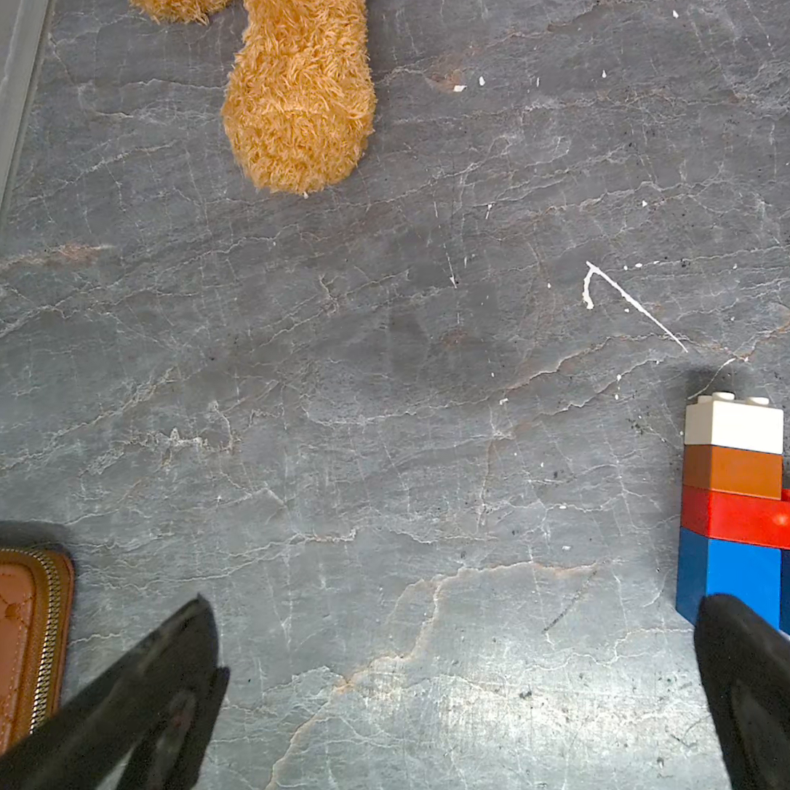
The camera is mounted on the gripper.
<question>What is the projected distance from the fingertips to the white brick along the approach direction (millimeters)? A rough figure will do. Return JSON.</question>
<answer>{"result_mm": 125}</answer>
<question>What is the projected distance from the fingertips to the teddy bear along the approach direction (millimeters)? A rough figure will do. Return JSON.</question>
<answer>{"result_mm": 196}</answer>
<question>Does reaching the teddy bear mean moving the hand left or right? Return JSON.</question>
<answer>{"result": "left"}</answer>
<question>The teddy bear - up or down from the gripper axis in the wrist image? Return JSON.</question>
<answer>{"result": "up"}</answer>
